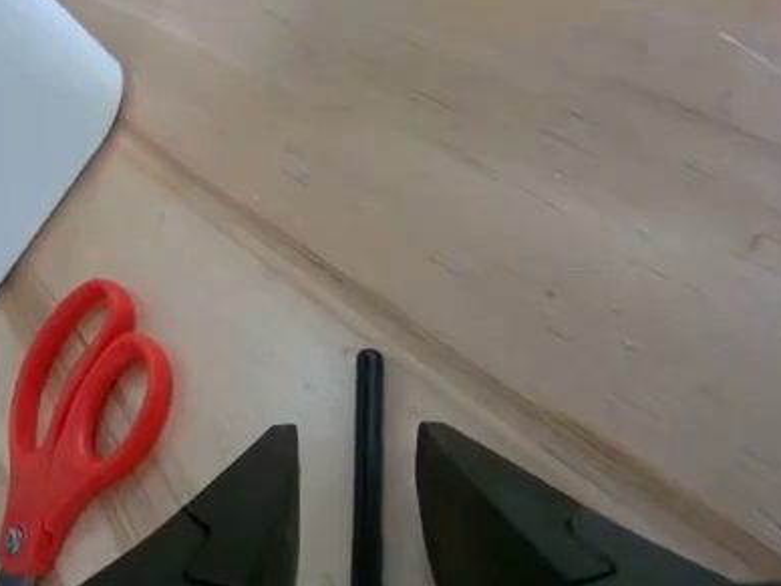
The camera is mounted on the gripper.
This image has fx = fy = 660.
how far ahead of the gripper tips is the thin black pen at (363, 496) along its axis About 0.008 m.
